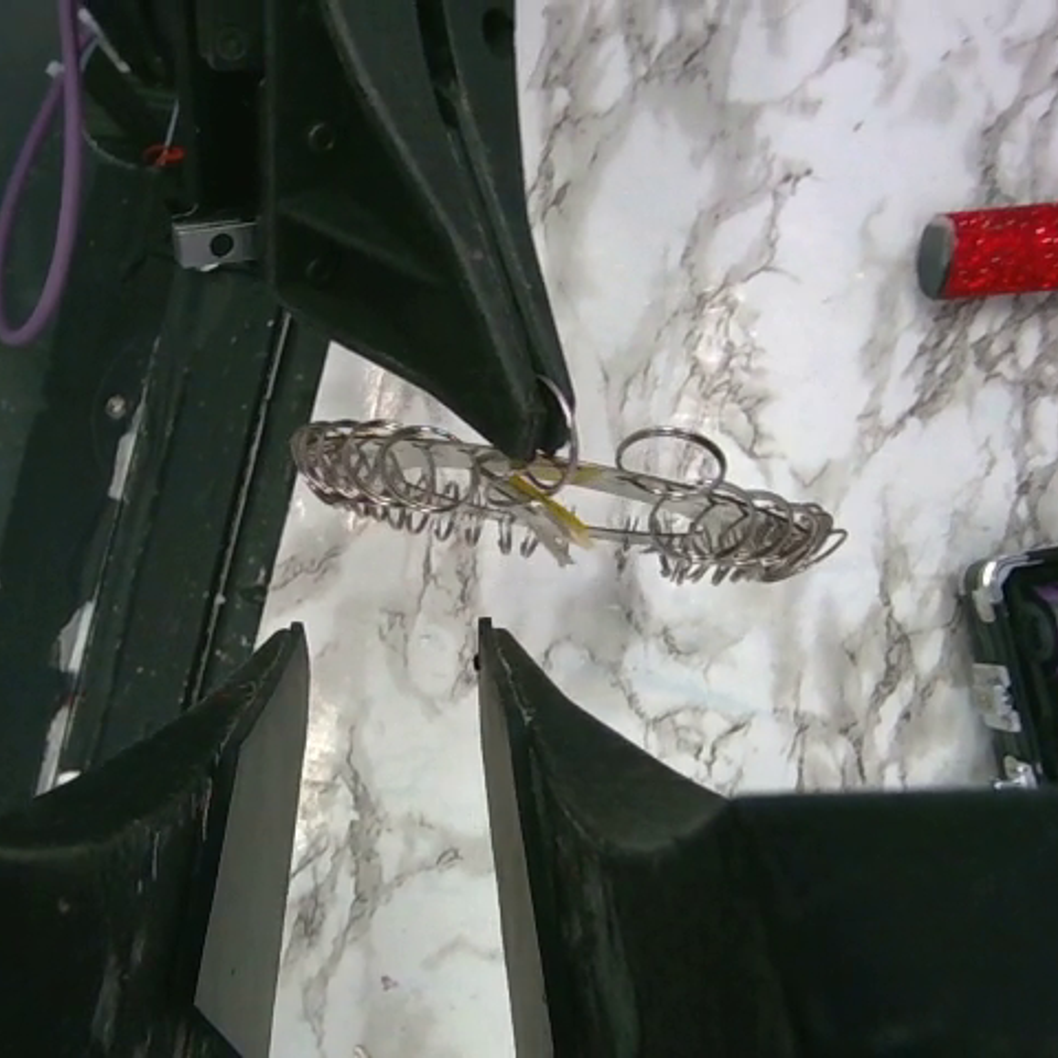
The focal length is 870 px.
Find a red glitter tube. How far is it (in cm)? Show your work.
Pixel: (1054, 243)
Edge pixels: (1018, 208), (1026, 292)
Size in pixels = sqrt((1026 - 1018)**2 + (292 - 208)**2) = 84 px
Actual size ~ 3.7 cm
Depth = focal length * actual size / size in pixels = 870 * 3.7 / 84 = 38.3 cm
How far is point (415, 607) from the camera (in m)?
0.441
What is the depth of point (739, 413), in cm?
42.5
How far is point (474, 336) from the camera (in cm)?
16.8
